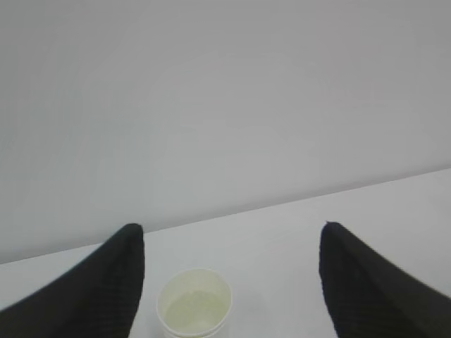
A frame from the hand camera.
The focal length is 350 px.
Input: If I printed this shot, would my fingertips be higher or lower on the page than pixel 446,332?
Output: Higher
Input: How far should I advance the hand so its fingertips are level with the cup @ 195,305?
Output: 17.9 centimeters
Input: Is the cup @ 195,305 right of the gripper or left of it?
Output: Left
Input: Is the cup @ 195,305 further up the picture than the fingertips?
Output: No
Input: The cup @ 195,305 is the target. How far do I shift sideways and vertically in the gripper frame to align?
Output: Left: 3.5 centimeters, down: 19.3 centimeters
